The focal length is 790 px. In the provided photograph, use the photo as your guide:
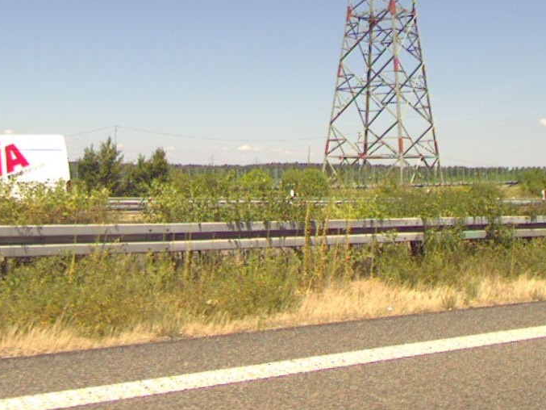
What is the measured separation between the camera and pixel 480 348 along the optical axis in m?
6.81

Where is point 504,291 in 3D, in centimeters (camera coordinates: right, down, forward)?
(262, 95, 984)

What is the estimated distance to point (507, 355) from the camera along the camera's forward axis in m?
6.57

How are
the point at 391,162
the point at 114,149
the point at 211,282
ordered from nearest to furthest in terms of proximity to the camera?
1. the point at 211,282
2. the point at 114,149
3. the point at 391,162

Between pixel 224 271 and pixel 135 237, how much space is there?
103 cm

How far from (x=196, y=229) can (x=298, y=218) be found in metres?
1.34

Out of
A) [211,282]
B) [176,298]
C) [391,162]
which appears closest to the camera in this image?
[176,298]

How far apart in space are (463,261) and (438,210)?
29.5 inches

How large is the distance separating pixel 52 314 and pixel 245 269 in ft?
7.86

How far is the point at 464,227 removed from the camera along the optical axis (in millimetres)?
12047

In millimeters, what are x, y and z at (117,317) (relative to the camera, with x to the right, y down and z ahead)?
(-1380, 955, 6929)

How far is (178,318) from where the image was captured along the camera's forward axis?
7027 mm

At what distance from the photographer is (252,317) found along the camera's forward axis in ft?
24.4

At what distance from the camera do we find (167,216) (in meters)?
9.00

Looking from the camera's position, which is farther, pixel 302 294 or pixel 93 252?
pixel 302 294

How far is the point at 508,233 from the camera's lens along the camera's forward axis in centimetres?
1260

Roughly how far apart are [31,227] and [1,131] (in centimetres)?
1278

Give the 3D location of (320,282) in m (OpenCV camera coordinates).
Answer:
(0.50, 0.82, 9.17)

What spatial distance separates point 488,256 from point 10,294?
22.8 ft

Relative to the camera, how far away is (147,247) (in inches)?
338

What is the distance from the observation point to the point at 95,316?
266 inches

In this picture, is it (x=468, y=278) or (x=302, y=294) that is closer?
(x=302, y=294)

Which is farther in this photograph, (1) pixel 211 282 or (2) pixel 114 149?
(2) pixel 114 149
